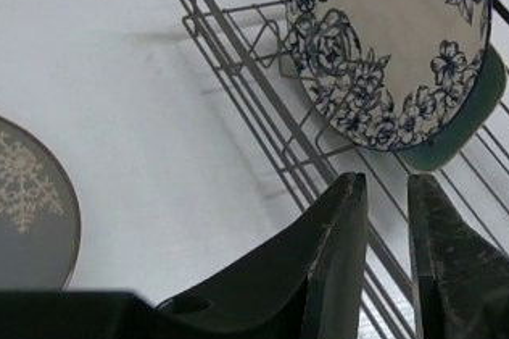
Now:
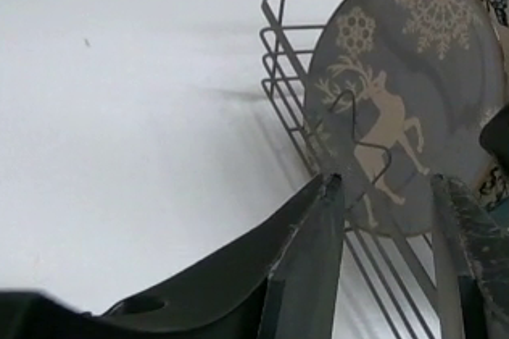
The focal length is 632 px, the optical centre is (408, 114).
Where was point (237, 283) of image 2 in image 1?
on the gripper
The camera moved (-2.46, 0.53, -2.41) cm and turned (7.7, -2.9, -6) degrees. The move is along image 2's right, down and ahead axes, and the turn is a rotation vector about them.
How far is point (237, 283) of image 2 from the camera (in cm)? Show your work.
Match in image 1: it moves with the camera, so can't triangulate
Estimated depth ≈ 8.2 cm
